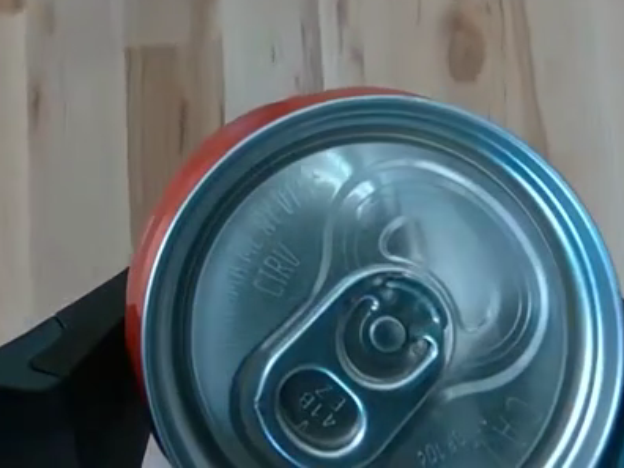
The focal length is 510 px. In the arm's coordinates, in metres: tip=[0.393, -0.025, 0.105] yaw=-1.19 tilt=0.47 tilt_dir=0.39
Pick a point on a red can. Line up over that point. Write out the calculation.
Red can: at (378, 297)
Spot straight below the gripper: (326, 277)
Error right in the picture ≈ 0.005 m
Error up in the picture ≈ -0.001 m
Picture right, in the arm's axes = (cos(yaw), sin(yaw)) = (cos(-1.19), sin(-1.19)) = (0.372, -0.928)
Picture up, in the arm's axes = (-sin(yaw), cos(yaw)) = (0.928, 0.372)
Move = error right × picture right + error up × picture up = 0.005 × (0.372, -0.928) + (-0.001) × (0.928, 0.372) = (0.001, -0.005) m
Target = tip + move = (0.393, -0.025) + (0.001, -0.005) = (0.394, -0.030) m
Length of the move = √(0.001² + (-0.005)²) = 0.005 m
Lined up already (within 0.02 m)? 0.005 < 0.02, so yes
